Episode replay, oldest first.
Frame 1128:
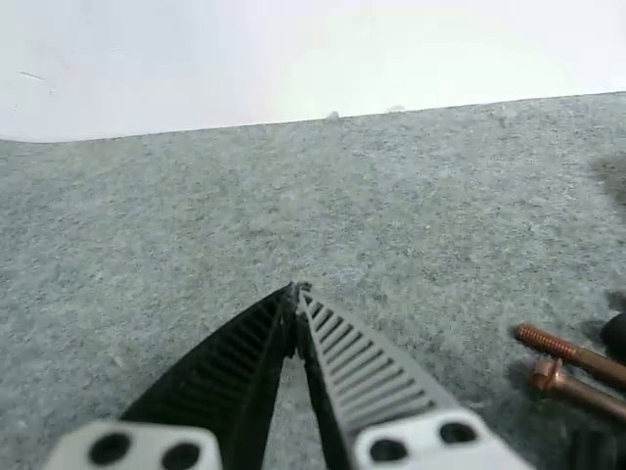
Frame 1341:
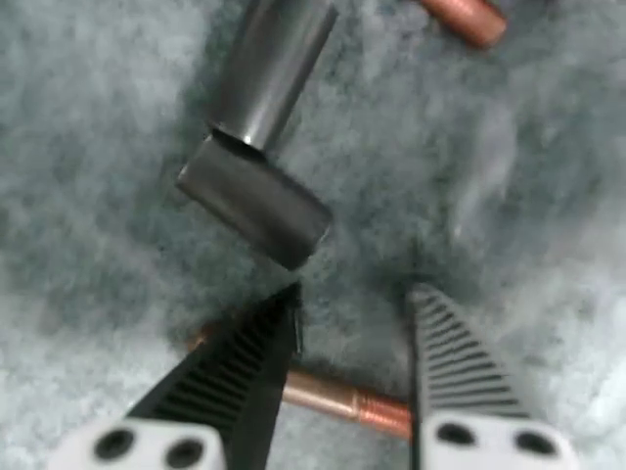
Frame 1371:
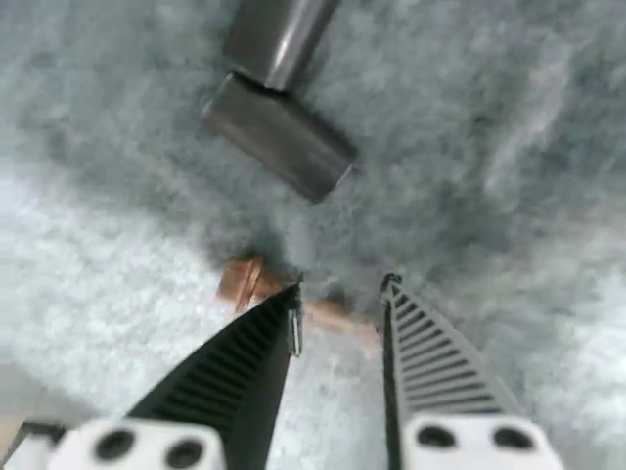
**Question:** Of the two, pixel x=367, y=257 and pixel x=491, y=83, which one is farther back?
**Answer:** pixel x=367, y=257

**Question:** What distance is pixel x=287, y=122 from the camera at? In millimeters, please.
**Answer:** 98

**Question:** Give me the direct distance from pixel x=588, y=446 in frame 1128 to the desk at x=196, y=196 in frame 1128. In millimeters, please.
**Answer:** 290

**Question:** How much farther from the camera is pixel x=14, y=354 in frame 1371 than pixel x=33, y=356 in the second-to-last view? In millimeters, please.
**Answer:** 50

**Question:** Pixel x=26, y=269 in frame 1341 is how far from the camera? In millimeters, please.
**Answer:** 109

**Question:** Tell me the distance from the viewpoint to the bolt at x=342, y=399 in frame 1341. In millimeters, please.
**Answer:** 119

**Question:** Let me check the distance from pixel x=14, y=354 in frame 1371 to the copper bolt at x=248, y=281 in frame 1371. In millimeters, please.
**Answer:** 103

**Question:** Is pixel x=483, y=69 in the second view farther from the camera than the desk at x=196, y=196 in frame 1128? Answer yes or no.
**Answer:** No

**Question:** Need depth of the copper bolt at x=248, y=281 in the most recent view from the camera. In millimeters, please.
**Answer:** 129

